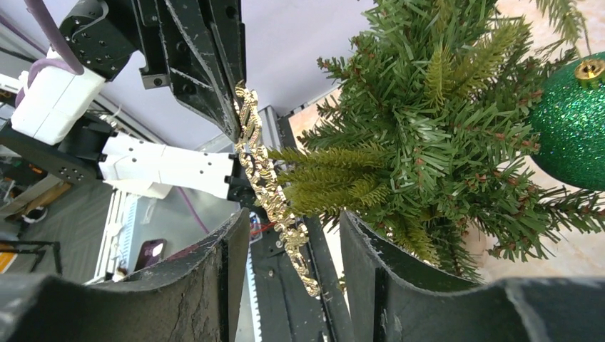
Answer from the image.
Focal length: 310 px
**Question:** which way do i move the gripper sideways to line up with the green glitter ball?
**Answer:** right

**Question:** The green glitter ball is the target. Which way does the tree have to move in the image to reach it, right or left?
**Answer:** right

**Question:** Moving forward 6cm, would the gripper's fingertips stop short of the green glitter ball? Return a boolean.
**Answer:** False

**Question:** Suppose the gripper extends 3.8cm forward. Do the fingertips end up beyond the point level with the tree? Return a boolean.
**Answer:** False

